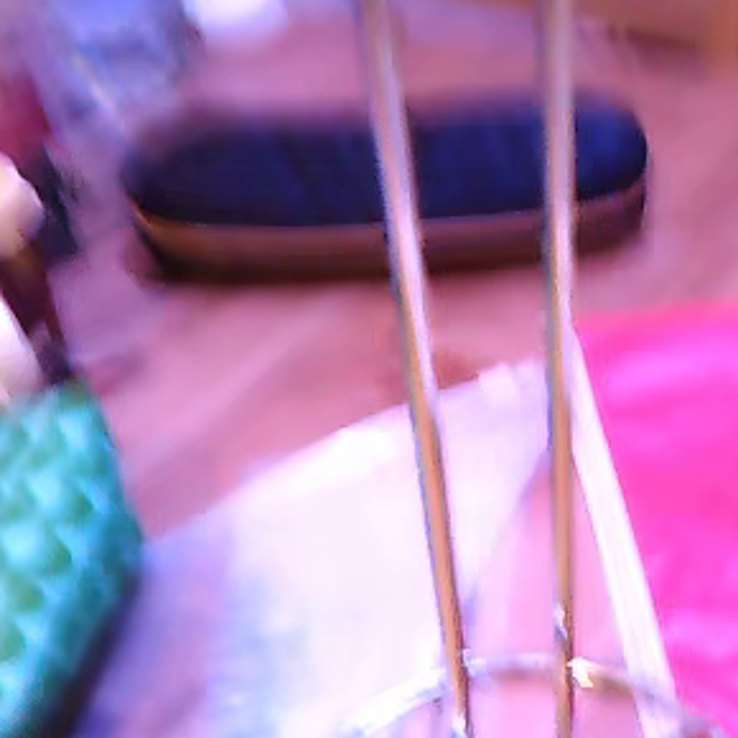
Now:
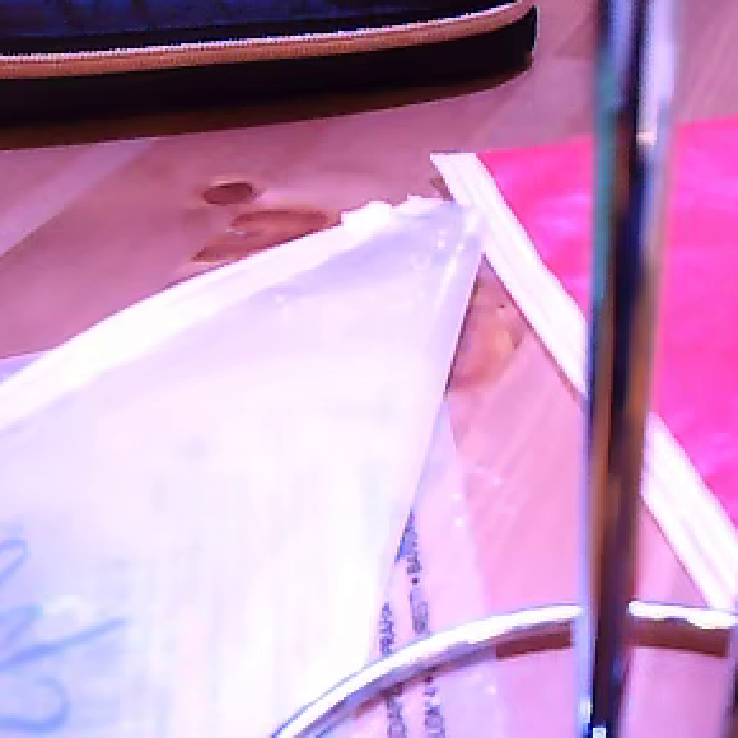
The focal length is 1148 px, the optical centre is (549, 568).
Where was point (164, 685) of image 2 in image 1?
[318, 670]
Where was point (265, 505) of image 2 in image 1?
[389, 569]
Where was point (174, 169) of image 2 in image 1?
[374, 315]
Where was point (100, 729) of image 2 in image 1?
[283, 690]
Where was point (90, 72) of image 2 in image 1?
[328, 243]
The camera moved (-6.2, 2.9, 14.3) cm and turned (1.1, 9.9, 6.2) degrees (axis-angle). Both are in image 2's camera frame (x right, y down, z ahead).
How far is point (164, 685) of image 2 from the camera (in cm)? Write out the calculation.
In image 1: (318, 670)
Lens distortion: small
Corrected for the turn = (318, 670) rotated by (-1.1, -9.9, -6.2) degrees = (116, 735)
Disparity in y = 735 - 685 = 50 px
Pixels from centre = 735 - 568 = 167 px
Depth = (focal length · move down - pixels from centre · move ahead) / disparity = (1148 · 2.9 - 167 · 14.3) / 50 = (3329.2 - 2388.1) / 50 = 941.1 / 50 = 18.8 cm
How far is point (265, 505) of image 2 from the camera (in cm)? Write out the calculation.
In image 1: (389, 569)
Lens distortion: small
Corrected for the turn = (389, 569) rotated by (-1.1, -9.9, -6.2) degrees = (182, 621)
Disparity in y = 621 - 505 = 116 px
Pixels from centre = 621 - 568 = 53 px
Depth = (focal length · move down - pixels from centre · move ahead) / disparity = (1148 · 2.9 - 53 · 14.3) / 116 = (3329.2 - 757.9) / 116 = 2571.3 / 116 = 22.2 cm
